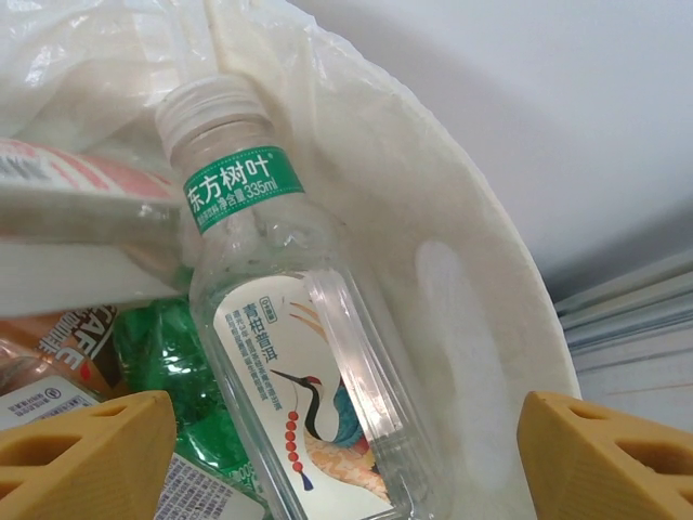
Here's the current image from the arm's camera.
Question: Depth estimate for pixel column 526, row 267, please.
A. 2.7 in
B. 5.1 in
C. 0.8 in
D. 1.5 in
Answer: B. 5.1 in

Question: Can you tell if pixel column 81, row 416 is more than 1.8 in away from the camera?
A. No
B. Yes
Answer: B. Yes

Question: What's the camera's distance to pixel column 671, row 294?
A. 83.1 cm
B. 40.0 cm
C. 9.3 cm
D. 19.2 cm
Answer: B. 40.0 cm

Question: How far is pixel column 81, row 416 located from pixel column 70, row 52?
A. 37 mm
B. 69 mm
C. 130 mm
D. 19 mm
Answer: C. 130 mm

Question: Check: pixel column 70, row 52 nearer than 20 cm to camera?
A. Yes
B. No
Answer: A. Yes

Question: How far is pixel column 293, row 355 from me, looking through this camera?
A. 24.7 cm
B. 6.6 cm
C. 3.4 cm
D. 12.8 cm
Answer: D. 12.8 cm

